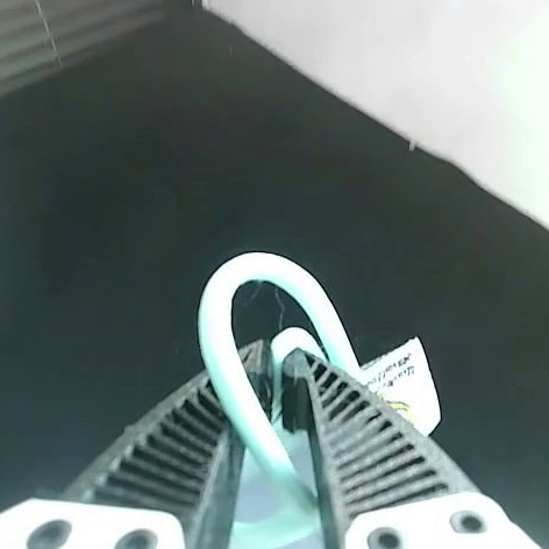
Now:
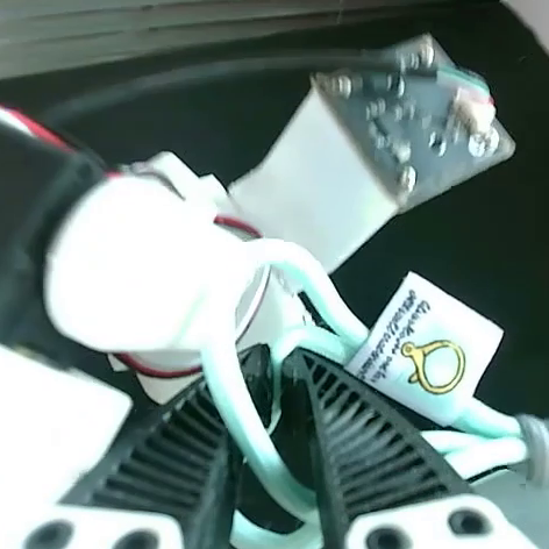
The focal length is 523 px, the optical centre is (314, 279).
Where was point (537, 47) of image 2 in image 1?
[241, 40]
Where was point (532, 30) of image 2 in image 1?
[235, 24]
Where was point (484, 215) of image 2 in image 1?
[229, 195]
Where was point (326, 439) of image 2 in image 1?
moved
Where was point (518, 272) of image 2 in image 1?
[268, 231]
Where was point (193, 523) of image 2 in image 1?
on the gripper
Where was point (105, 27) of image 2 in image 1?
out of view
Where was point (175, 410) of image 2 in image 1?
on the gripper
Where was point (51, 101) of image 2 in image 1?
out of view
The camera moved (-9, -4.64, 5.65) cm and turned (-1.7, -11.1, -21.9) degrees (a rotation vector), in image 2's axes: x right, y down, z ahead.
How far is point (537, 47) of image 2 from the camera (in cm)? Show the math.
Match in image 1: (241, 40)
Lens distortion: small
Corrected for the turn = (241, 40) rotated by (1.7, 11.1, 21.9) degrees = (440, 28)
Disparity in x = 440 − 537 = -97 px
Pixels from centre = 440 − 314 = 126 px
Depth = (focal length × move right − pixels from centre × move ahead) / disparity = (523 × (-9) − 126 × 5.65) / (-97) = (-4707 − 711.9) / (-97) = -5418.9 / (-97) = 55.9 cm
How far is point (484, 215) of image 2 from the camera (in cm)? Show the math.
Match in image 1: (229, 195)
Lens distortion: small
Corrected for the turn = (229, 195) rotated by (1.7, 11.1, 21.9) degrees = (369, 173)
Disparity in x = 369 − 484 = -115 px
Pixels from centre = 369 − 314 = 55 px
Depth = (focal length × move right − pixels from centre × move ahead) / disparity = (523 × (-9) − 55 × 5.65) / (-115) = (-4707 − 310.75) / (-115) = -5017.75 / (-115) = 43.6 cm
